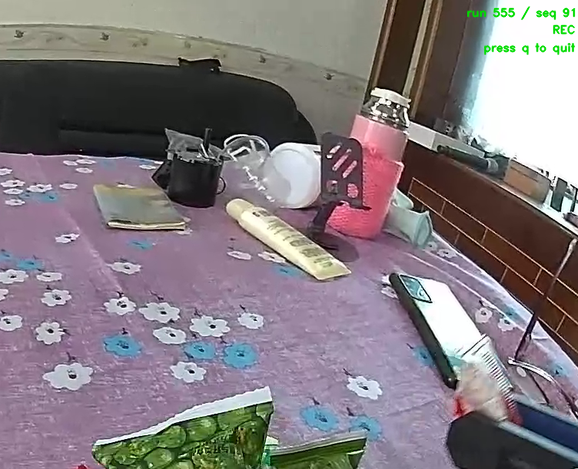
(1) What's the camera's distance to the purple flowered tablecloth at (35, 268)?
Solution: 31.9 centimeters
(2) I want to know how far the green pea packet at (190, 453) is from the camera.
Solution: 10.4 centimeters
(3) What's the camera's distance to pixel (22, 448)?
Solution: 17.4 centimeters
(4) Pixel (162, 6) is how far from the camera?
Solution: 153.8 centimeters
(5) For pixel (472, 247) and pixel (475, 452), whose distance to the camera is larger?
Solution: pixel (472, 247)
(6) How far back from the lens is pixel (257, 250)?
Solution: 46.0 centimeters
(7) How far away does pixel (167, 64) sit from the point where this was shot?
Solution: 161.5 centimeters
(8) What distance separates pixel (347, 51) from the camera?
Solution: 190.3 centimeters
